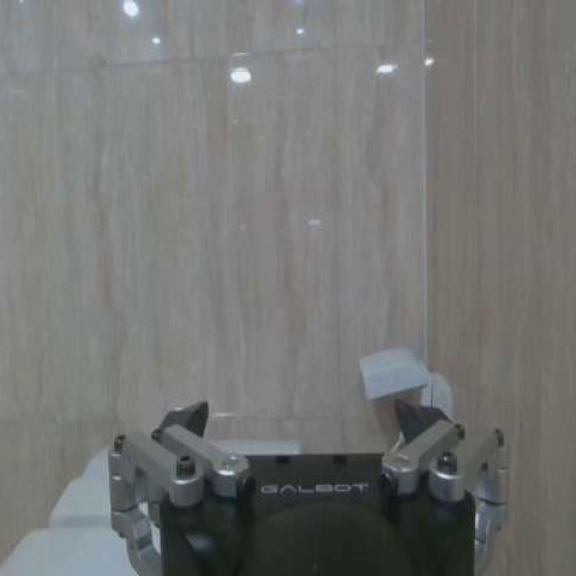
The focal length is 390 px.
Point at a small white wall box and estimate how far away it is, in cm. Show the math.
Location: (395, 371)
Edges: (362, 379), (423, 364)
Span in pixels = √((423 - 362)² + (379 - 364)²) = 63 px
Actual span ≈ 10.8 cm
Distance = focal length · actual span / span in pixels = 390 · 10.8 / 63 = 66.9 cm
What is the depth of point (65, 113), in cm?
85.2
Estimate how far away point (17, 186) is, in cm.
86.8
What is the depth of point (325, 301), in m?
0.813
